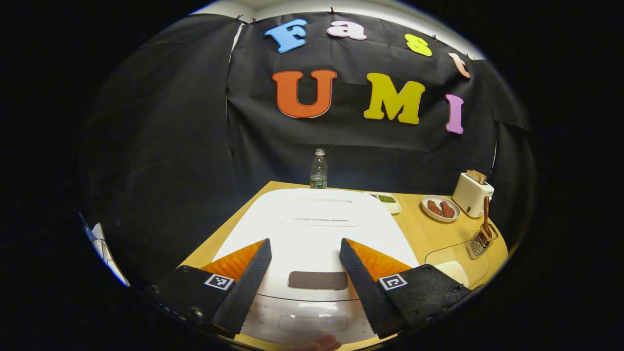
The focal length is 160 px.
<question>Does the camera see the spot at pixel (430, 228) from a shorter distance than the spot at pixel (295, 166)? Answer yes or no.</question>
<answer>Yes</answer>
<question>How far into the scene is the spot at pixel (391, 75), counting from the camera? Answer in inches.</question>
<answer>20.7in</answer>
<question>depth from camera for the spot at pixel (382, 68)
Answer in inches.</question>
<answer>20.4in</answer>
<question>Identify whichever of the spot at pixel (284, 142) and the spot at pixel (362, 280) lies farther from the camera.</question>
<answer>The spot at pixel (284, 142)</answer>
<question>What is the depth value of the spot at pixel (359, 268)? Answer in inches.</question>
<answer>3.6in</answer>
